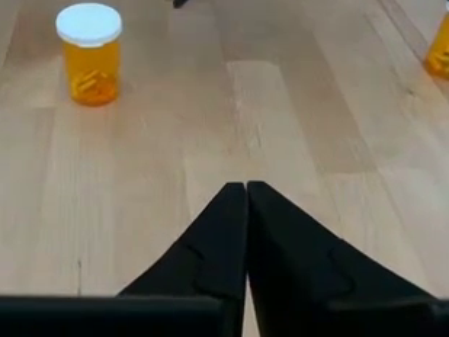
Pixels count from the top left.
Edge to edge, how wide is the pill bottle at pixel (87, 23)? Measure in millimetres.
38 millimetres
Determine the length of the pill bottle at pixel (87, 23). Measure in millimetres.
75 millimetres
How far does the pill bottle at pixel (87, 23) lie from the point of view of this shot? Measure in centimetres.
32.5 centimetres
